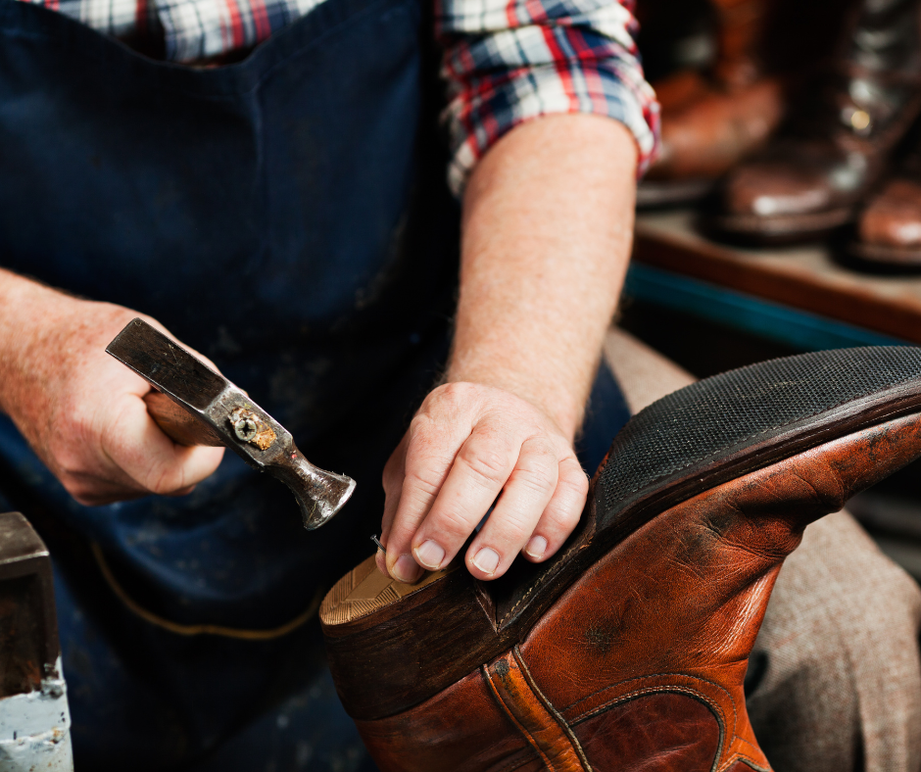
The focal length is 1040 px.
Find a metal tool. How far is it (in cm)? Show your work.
Location: (223, 419)
Opposite edges: (118, 335), (341, 507)
Apparent size = sqrt((341 - 118)^2 + (507 - 335)^2) = 282 px
Physical size ≈ 11.0 cm
Distance = focal length * physical size / apparent size = 1040 * 11.0 / 282 = 40.6 cm
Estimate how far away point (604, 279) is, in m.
0.593
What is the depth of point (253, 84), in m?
0.567
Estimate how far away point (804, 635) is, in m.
0.593
